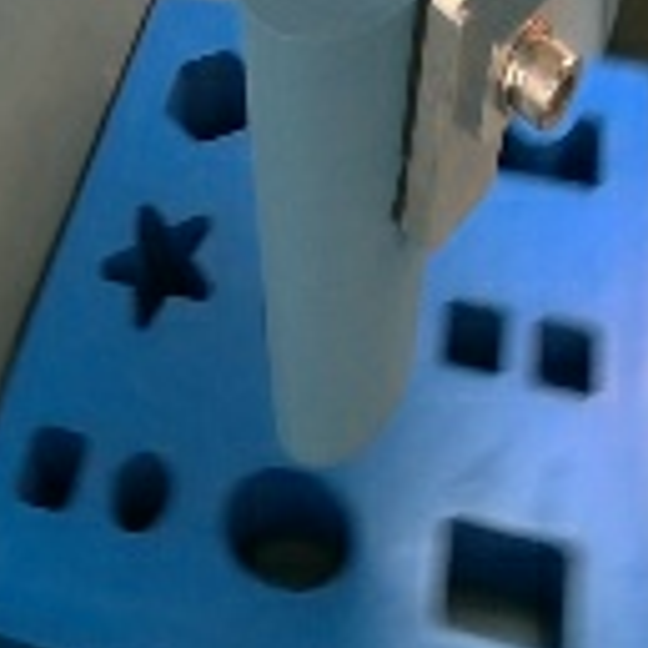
Determine the distance from point (258, 514) to the blue block seen at (324, 545).
Answer:
The distance is about 2.8 centimetres.
